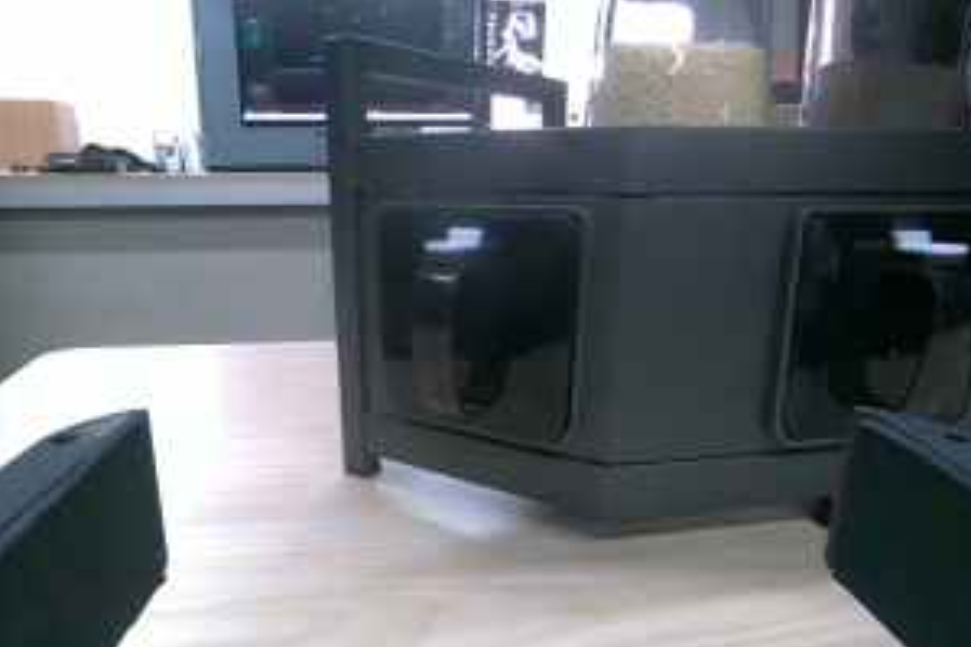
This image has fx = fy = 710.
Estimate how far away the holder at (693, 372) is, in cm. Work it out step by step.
True span ≈ 10.6 cm
Edge pixels: (683, 511), (730, 130)
Span in the image = sqrt((730 - 683)^2 + (511 - 130)^2) = 384 px
Depth = focal length * true span / span in the image = 710 * 10.6 / 384 = 19.6 cm
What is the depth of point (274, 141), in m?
1.82
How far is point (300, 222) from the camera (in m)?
1.57
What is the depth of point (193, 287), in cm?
157.4
